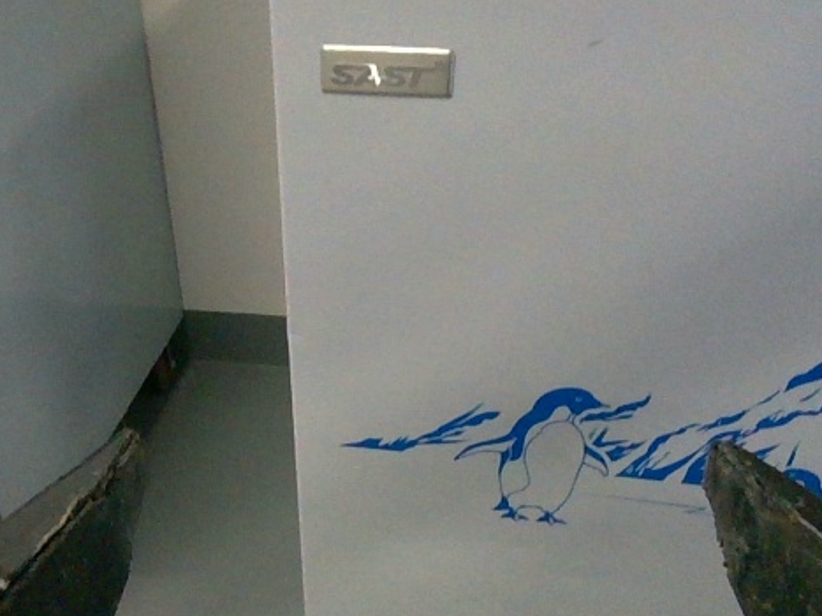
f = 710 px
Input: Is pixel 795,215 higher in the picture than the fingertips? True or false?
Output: True.
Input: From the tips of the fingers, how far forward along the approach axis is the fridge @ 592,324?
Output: About 297 millimetres.
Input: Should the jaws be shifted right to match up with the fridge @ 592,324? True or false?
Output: True.
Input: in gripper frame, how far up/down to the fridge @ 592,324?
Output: Down 154 millimetres.
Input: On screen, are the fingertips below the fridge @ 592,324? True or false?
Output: True.
